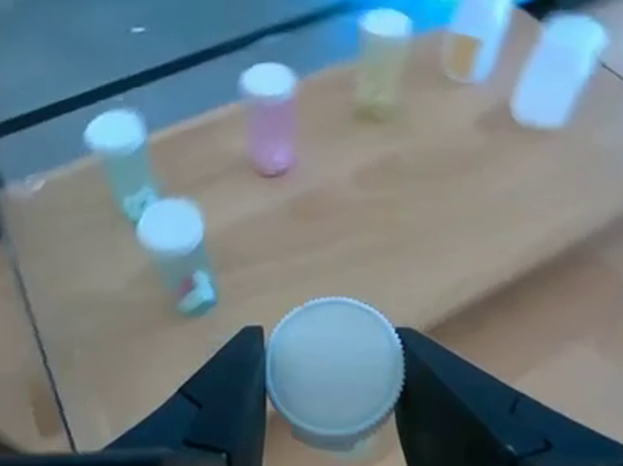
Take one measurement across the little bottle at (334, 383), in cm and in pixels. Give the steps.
True size ≈ 2.8 cm
Edges: (334, 296), (334, 449)
Size in the image = 449 − 296 = 153 px
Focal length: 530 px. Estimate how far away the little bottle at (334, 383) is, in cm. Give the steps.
Depth = focal length × true size / size in the image = 530 × 2.8 / 153 = 9.7 cm
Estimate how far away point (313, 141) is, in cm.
32.8
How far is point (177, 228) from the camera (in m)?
0.217
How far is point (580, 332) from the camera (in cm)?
30.3
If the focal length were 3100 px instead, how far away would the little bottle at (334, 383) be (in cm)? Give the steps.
Depth = focal length × true size / size in the image = 3100 × 2.8 / 153 = 56.7 cm
